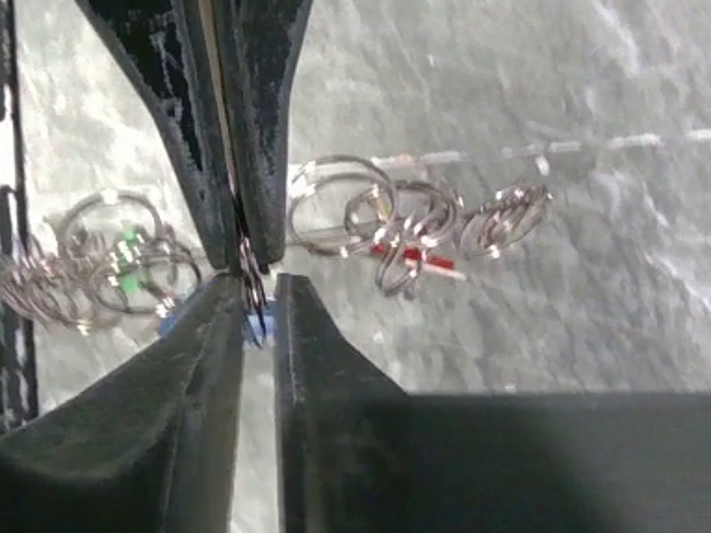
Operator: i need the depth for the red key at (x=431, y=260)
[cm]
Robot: about 39.9 centimeters
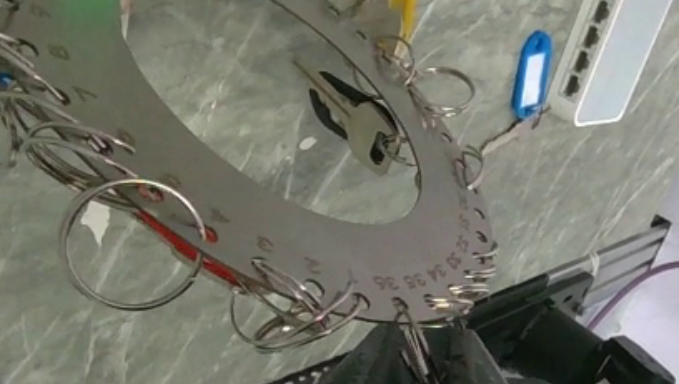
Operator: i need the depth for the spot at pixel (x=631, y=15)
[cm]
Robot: about 39.5 centimeters
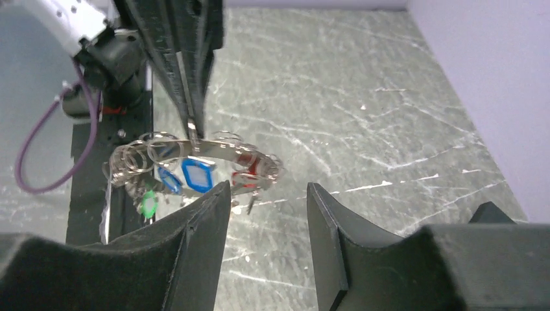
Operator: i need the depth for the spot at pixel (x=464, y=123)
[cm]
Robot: about 65.6 centimeters
